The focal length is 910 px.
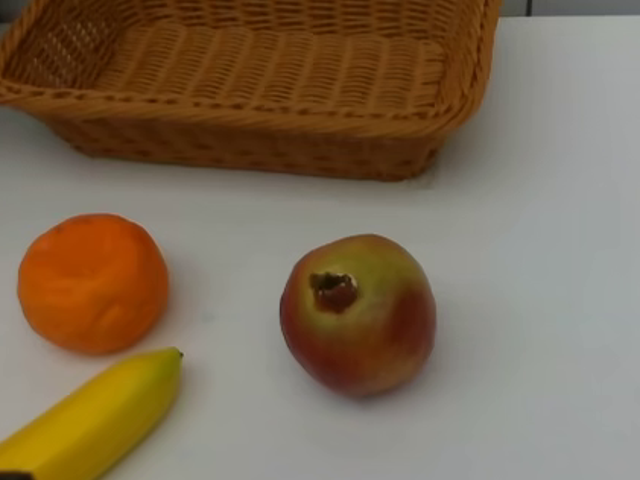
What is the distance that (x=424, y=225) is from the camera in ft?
1.733

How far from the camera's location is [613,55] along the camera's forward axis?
0.622 m

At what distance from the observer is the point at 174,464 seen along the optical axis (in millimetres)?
436

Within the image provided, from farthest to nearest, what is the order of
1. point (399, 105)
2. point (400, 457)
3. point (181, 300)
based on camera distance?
point (399, 105) > point (181, 300) > point (400, 457)

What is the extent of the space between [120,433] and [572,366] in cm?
22.0

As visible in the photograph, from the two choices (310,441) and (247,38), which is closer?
(310,441)

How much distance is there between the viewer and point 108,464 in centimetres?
43.0

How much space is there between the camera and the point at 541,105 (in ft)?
1.944

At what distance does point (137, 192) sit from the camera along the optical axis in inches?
22.64

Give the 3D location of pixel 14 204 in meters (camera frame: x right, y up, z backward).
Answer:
(-0.188, 0.022, -0.580)

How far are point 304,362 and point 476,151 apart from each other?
0.214 meters

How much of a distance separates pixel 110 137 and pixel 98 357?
0.488 ft

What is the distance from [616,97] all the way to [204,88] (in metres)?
0.275

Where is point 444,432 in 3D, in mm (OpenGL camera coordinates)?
(59, -92, -431)

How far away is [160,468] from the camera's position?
17.13 inches

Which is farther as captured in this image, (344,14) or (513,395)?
(344,14)

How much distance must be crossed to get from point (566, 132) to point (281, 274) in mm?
203

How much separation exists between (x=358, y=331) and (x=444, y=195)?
0.562ft

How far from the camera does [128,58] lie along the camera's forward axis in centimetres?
67.5

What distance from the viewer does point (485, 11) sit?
1.838 feet

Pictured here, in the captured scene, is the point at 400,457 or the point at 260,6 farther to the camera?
the point at 260,6

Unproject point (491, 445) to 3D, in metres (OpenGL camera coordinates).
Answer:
(0.080, -0.096, -0.423)

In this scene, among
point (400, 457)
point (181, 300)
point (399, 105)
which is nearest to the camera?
point (400, 457)
